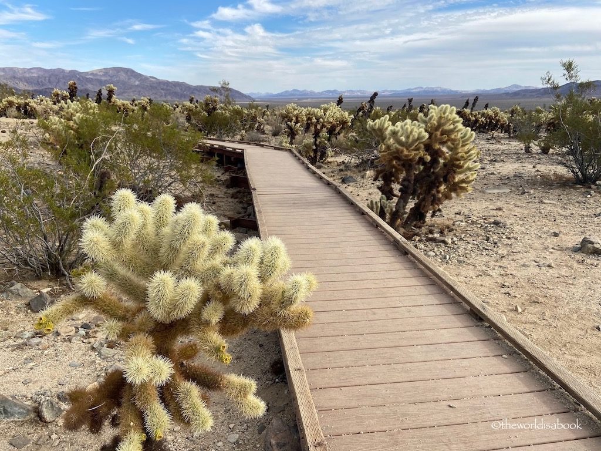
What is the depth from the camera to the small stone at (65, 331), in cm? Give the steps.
Opposite edges: (56, 330), (75, 330)
Real span parallel to the image plane ≈ 22.9 cm
Span in pixels = 75 − 56 = 19 px
Focal length ≈ 400 px
Distance = focal length × real span ÷ span in pixels = 400 × 22.9 ÷ 19 = 482.1 cm
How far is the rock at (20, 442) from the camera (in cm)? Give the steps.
Opposite edges: (9, 442), (30, 442)
Real span parallel to the image plane ≈ 17.4 cm
Span in pixels = 30 − 9 = 21 px
Distance = focal length × real span ÷ span in pixels = 400 × 17.4 ÷ 21 = 331.4 cm
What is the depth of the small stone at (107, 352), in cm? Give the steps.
Opposite edges: (98, 353), (119, 351)
Real span parallel to the image plane ≈ 23.7 cm
Span in pixels = √((119 − 98)² + (353 − 351)²) = 21 px
Distance = focal length × real span ÷ span in pixels = 400 × 23.7 ÷ 21 = 451.4 cm
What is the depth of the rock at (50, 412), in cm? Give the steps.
Opposite edges: (37, 410), (63, 410)
Real span parallel to the image plane ≈ 22.5 cm
Span in pixels = 63 − 37 = 26 px
Distance = focal length × real span ÷ span in pixels = 400 × 22.5 ÷ 26 = 346.2 cm
